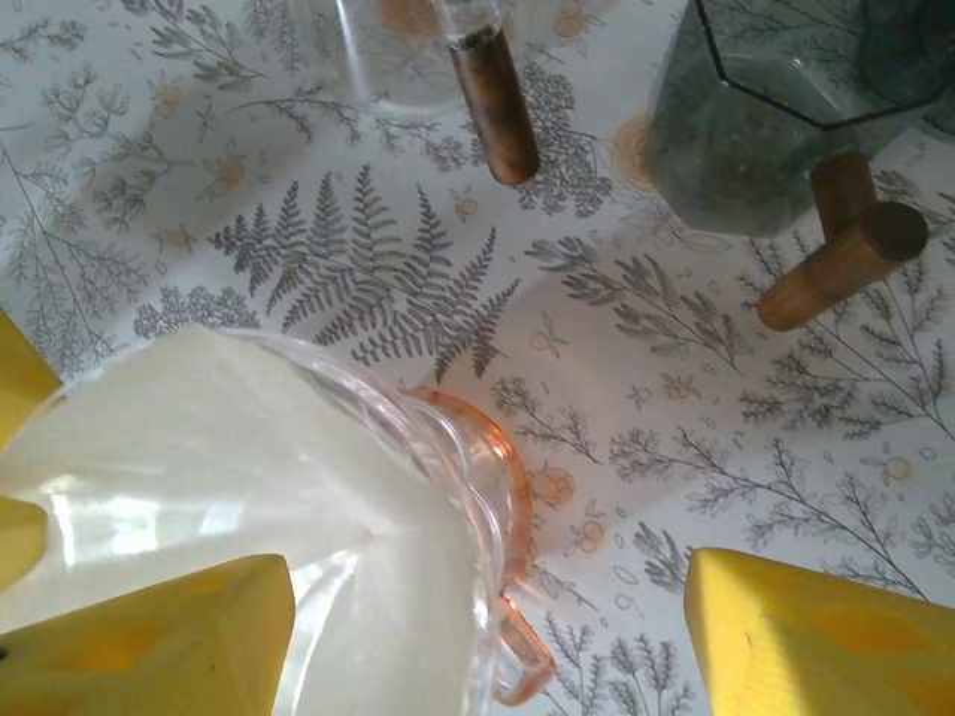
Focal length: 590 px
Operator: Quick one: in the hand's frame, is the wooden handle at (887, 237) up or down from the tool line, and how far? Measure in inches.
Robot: up by 1.3 inches
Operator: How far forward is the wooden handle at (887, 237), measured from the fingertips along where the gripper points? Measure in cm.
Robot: 9.4 centimetres
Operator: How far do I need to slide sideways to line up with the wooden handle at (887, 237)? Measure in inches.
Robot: right by 4.6 inches
